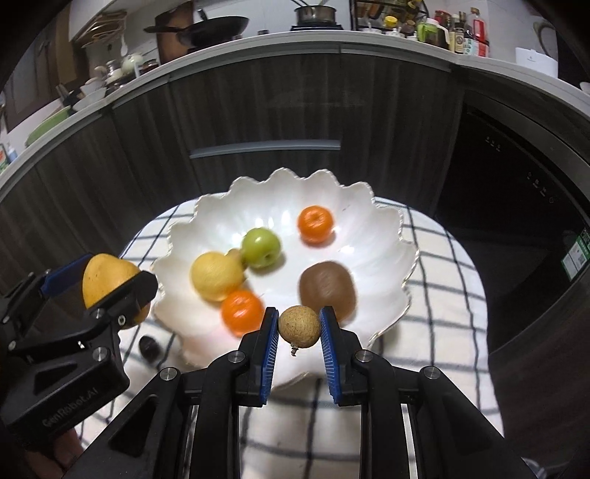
The kiwi at <326, 287> is how far from the green apple at <260, 247>? No need to be exact. Answer: approx. 9 cm
Distance of point <328, 112> from the lens? No need to be exact. Answer: approx. 62 cm
Say which is nearer to the lens: point <231, 246> or the white scalloped bowl at <384, 228>. Answer: the white scalloped bowl at <384, 228>
Tell which is farther away: the tabletop at <435, 258> or the kiwi at <326, 287>. Answer: the tabletop
How much farther from the viewer is point <174, 108> than the green apple at <260, 247>? No need to be exact. Answer: approx. 38 cm
